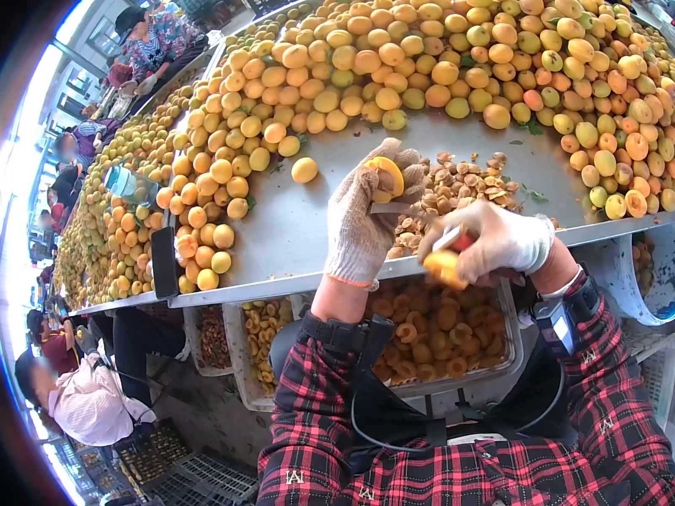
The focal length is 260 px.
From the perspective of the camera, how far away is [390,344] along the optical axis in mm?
550

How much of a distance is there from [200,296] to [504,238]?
0.530 metres

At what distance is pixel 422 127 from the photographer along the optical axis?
442mm

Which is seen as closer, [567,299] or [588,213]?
[567,299]

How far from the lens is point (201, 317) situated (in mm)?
1017

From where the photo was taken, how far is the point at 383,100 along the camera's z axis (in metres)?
0.418

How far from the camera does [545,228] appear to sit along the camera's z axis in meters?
0.192

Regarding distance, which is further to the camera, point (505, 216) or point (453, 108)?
point (453, 108)

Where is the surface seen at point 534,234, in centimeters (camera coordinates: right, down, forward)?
(17.8, -1.9, 18.8)

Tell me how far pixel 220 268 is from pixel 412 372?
1.523 ft

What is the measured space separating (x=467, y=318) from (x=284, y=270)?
38.9 cm

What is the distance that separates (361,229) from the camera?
256 mm

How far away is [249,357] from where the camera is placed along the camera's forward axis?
89.8 centimetres

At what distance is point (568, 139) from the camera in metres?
0.295

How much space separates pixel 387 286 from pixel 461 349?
0.876 ft

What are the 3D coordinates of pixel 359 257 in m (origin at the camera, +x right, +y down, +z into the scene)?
(0.023, 0.005, 0.268)

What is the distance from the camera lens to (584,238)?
254 mm

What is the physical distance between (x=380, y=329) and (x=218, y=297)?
0.326 meters

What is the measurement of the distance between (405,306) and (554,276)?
39.9 centimetres

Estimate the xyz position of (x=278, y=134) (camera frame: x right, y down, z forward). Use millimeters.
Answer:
(-127, -235, 475)

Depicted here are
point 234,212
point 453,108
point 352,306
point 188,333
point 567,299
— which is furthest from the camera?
point 188,333

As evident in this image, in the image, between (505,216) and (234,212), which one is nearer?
(505,216)

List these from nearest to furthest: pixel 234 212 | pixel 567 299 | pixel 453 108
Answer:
1. pixel 567 299
2. pixel 453 108
3. pixel 234 212
